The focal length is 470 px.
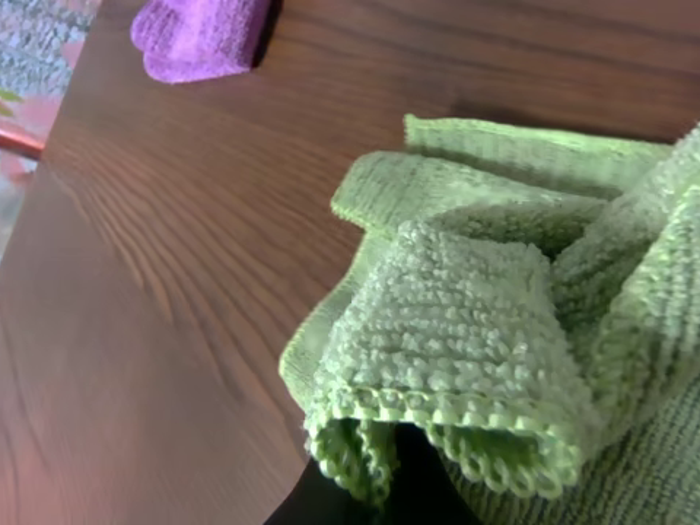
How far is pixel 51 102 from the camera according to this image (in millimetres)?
885

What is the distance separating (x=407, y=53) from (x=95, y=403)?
0.333 m

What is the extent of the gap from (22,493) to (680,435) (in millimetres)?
511

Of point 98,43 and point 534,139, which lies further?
point 98,43

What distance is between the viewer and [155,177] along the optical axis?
15.15 inches

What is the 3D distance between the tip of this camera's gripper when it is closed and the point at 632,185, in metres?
0.107

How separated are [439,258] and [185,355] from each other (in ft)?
0.809

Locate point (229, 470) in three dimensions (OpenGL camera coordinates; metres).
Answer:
(-0.060, -0.105, -0.241)

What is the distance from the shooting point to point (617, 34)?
155mm

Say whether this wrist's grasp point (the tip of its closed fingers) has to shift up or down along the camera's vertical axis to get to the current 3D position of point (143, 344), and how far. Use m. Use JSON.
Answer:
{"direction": "down", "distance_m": 0.023}

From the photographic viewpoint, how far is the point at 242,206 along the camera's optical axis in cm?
28.7

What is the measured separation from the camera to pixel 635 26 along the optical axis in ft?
0.499

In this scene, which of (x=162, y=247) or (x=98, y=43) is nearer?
(x=162, y=247)

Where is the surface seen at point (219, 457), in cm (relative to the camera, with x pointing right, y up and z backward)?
(-6.8, -10.1, -24.9)

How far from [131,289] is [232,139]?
0.475 ft

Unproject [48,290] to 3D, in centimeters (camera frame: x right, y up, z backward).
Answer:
(-31.3, -3.0, -50.4)

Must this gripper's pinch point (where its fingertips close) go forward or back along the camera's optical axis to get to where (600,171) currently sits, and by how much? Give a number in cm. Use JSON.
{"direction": "forward", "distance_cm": 5.0}

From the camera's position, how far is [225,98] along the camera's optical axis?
1.094ft

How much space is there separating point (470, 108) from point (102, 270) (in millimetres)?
351

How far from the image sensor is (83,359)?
0.399 metres

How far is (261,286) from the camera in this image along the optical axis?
0.841ft

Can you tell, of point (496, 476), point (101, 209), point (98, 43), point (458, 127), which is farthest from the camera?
point (98, 43)

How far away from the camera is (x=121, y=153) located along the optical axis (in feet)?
1.472

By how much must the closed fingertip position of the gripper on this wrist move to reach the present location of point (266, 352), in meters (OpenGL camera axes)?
(-0.046, -0.011, -0.147)

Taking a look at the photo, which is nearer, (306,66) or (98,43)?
(306,66)

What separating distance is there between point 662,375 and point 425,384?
0.045m

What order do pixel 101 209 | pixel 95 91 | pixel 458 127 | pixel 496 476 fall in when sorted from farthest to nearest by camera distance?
pixel 95 91 > pixel 101 209 > pixel 458 127 > pixel 496 476
